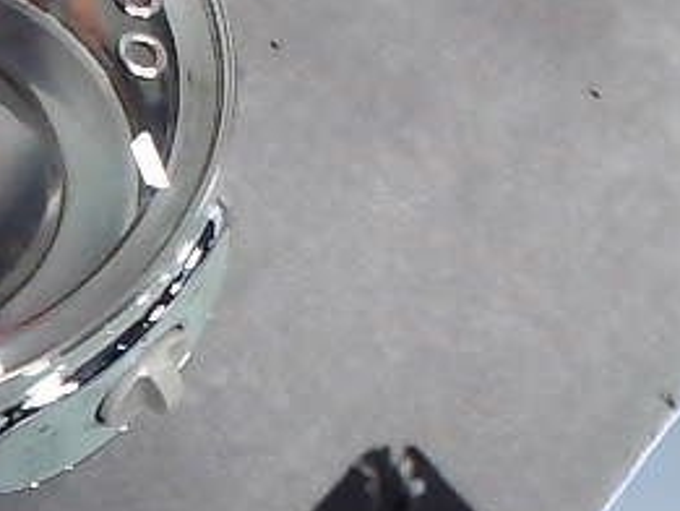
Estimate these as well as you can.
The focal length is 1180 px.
Seen from the camera, the spot at (196, 251) lies at a depth of 15.2 inches.
The depth of the spot at (22, 259) is 17.8 inches.
From the look of it, the spot at (56, 235) is 17.8 inches from the camera.
A string stretched from the spot at (56, 235) to the spot at (300, 199) would measure 4.9 inches.
